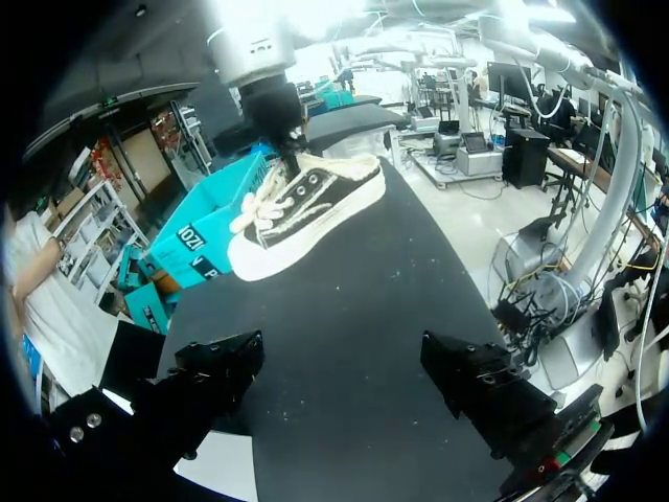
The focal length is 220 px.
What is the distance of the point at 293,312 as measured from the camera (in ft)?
1.212

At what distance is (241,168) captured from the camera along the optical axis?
0.682 meters

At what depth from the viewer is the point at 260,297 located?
412 mm

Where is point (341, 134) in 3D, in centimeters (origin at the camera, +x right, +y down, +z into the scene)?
(-2.0, -76.7, 119.6)

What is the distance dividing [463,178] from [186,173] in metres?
4.312

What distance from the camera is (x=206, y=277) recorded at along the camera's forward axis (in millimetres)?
486

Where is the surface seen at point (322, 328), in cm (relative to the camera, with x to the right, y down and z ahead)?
(-3.5, 10.9, 33.5)

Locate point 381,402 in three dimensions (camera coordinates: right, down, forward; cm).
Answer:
(4.7, 18.2, 23.7)

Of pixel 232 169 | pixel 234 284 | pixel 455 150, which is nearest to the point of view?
pixel 234 284

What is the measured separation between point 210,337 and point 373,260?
363 millimetres

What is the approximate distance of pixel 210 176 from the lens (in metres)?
0.667

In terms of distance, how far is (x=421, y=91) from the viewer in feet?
8.897

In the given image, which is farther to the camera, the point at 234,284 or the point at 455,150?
the point at 455,150

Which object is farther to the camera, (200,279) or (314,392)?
(200,279)

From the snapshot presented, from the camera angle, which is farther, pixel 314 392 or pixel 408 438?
pixel 314 392

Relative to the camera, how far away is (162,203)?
2607 millimetres

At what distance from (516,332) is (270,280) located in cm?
101.4

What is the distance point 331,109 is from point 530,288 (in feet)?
8.906

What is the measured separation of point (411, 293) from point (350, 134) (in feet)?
3.920

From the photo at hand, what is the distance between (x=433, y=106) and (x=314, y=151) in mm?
3003

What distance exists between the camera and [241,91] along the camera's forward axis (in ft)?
0.577

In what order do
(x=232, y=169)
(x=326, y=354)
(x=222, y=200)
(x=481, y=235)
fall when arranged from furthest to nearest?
(x=481, y=235)
(x=222, y=200)
(x=232, y=169)
(x=326, y=354)

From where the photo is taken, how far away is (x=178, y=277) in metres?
0.464
